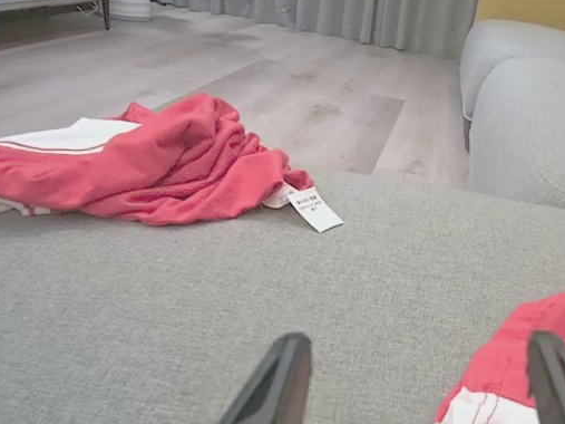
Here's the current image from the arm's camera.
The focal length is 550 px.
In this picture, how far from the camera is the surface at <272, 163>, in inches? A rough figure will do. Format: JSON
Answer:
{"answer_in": 16}
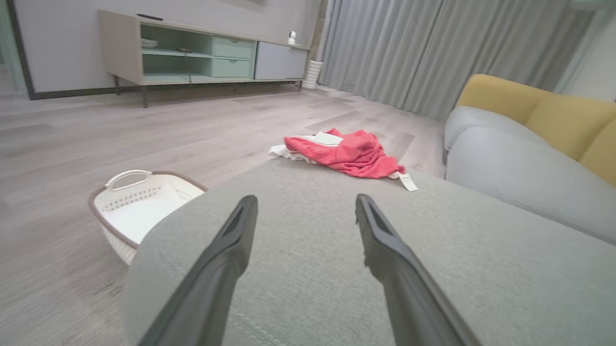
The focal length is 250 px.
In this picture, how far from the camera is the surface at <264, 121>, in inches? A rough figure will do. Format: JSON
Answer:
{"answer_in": 71}
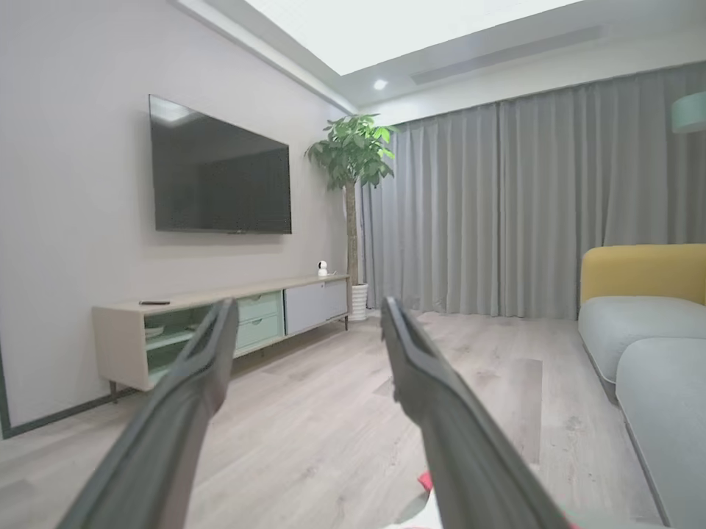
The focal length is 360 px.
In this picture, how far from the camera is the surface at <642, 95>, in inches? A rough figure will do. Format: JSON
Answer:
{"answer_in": 127}
